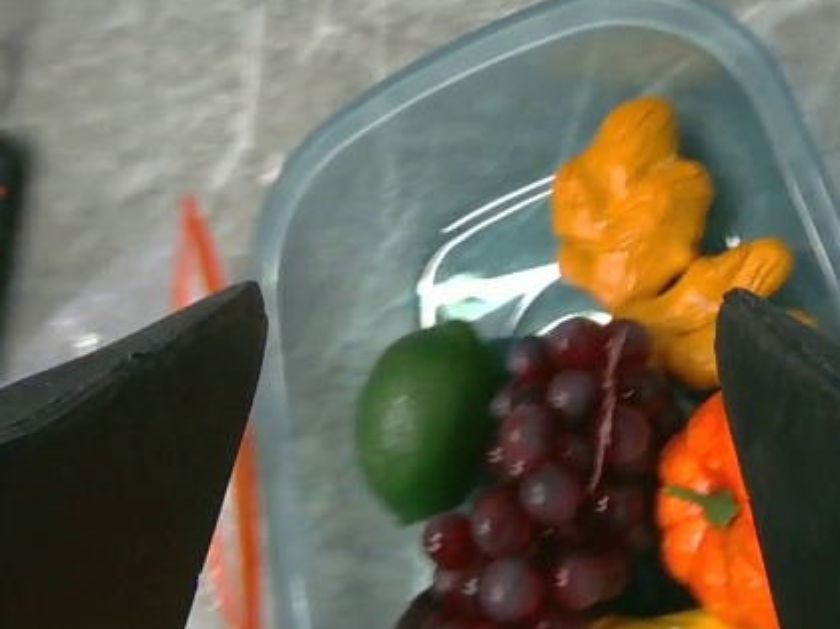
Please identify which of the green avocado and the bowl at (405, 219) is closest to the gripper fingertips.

green avocado

